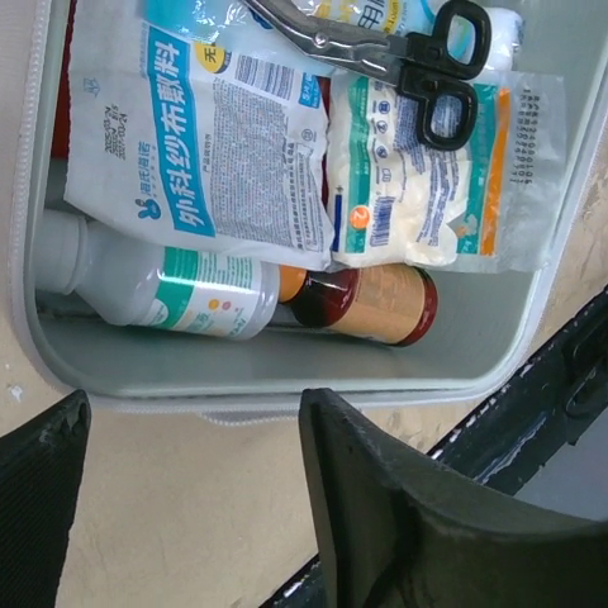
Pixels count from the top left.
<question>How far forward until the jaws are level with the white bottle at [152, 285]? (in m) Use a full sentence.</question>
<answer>In the pointing direction, the distance still to close between the jaws and the white bottle at [152, 285] is 0.056 meters.</answer>
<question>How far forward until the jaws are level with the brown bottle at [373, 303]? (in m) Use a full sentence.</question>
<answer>In the pointing direction, the distance still to close between the jaws and the brown bottle at [373, 303] is 0.093 meters.</answer>
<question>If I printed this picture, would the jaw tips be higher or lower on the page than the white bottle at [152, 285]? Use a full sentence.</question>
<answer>In the picture, the jaw tips appear lower than the white bottle at [152, 285].</answer>
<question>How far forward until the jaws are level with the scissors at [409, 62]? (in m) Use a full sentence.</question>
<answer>In the pointing direction, the distance still to close between the jaws and the scissors at [409, 62] is 0.151 meters.</answer>
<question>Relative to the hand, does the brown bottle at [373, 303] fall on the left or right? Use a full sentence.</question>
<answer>With respect to the fingers, the brown bottle at [373, 303] is located on the right.</answer>
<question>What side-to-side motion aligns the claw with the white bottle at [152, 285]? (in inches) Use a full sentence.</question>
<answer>The lateral move that lines the hand up with the white bottle at [152, 285] is 0.8 inches to the left.</answer>
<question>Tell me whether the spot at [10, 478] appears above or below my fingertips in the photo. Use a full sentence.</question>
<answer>The spot at [10, 478] appears below the fingertips in the photo.</answer>
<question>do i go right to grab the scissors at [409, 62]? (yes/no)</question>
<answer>Yes.</answer>
